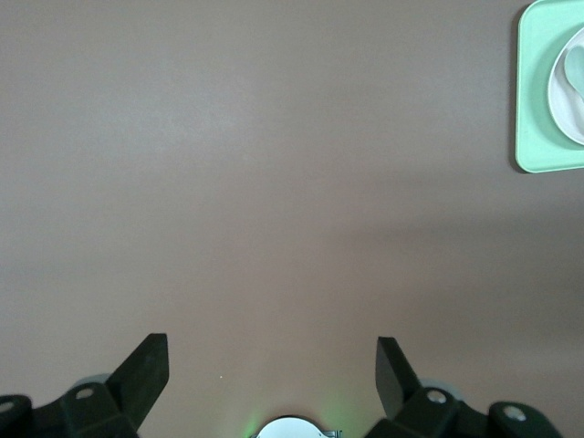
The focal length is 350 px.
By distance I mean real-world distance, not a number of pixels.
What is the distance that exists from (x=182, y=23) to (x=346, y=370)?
2.247ft

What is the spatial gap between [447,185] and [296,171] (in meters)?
0.263

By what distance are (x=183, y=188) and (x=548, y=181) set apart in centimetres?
63.4

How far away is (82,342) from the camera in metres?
0.693

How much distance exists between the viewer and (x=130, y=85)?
0.587 meters

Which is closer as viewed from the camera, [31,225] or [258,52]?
[258,52]

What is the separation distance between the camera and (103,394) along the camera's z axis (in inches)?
4.25

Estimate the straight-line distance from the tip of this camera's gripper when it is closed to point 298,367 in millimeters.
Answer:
573

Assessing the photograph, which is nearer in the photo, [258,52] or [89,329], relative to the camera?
[258,52]

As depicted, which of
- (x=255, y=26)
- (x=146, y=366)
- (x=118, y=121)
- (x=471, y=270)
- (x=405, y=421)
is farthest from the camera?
(x=471, y=270)

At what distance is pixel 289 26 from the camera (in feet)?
1.842

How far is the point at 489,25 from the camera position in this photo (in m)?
0.555

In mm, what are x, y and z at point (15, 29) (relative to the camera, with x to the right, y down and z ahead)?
(-452, -313, 571)

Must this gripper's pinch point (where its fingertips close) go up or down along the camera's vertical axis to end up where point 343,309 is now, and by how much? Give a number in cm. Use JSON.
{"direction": "down", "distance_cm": 10.1}

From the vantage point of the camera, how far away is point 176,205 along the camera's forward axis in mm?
629

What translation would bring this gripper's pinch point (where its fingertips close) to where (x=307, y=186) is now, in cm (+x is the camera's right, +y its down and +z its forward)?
(3.3, -12.5, 45.2)

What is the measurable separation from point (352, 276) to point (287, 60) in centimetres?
38.7

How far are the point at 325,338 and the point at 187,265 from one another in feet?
0.966

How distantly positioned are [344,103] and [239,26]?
20.9 centimetres

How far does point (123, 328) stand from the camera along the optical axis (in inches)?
26.92

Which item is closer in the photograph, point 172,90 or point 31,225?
point 172,90

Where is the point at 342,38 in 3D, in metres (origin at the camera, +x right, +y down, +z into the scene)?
(0.077, -0.295, 0.564)

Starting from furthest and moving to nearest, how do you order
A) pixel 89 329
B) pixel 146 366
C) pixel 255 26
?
1. pixel 89 329
2. pixel 255 26
3. pixel 146 366

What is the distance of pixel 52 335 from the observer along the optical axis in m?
0.691

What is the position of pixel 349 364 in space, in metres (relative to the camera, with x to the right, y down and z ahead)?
(0.107, 0.276, 0.688)

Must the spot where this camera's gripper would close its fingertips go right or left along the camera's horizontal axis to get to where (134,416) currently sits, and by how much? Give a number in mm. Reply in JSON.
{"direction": "left", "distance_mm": 45}

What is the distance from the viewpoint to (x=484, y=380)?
0.685 m
